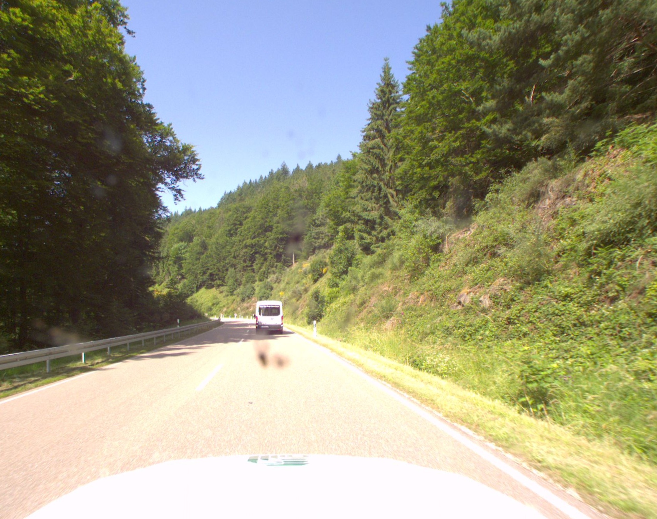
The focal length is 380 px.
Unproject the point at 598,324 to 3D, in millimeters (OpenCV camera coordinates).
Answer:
(6031, 1539, 9452)

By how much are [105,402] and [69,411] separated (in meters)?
0.69

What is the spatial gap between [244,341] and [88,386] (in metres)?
13.1

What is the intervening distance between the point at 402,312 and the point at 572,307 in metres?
8.90

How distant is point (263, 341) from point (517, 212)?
14.0 metres

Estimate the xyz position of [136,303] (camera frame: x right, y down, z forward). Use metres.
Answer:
(-30.97, 6.92, 56.60)

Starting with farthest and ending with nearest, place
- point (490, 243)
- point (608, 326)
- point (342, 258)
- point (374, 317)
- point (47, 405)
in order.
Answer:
point (342, 258), point (374, 317), point (490, 243), point (608, 326), point (47, 405)

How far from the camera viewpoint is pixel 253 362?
11.4 meters

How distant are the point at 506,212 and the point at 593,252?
6655 mm

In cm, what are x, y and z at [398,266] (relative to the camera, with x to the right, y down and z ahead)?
(511, 64, 3025)

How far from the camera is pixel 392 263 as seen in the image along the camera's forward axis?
30132mm

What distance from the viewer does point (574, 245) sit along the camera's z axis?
1331cm

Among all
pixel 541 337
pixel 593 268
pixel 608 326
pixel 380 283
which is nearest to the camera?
pixel 608 326

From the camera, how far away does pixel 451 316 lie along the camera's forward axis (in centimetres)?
1646

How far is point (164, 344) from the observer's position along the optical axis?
18.9m

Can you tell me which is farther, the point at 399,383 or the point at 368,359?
the point at 368,359

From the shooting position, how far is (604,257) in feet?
36.5

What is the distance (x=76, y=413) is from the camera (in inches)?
208

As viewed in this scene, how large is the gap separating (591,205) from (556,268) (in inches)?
82.5

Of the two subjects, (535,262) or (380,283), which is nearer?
(535,262)

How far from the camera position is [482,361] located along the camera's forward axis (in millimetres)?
9534

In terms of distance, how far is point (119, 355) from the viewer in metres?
13.4

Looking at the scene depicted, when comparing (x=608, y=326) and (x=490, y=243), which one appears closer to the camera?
(x=608, y=326)
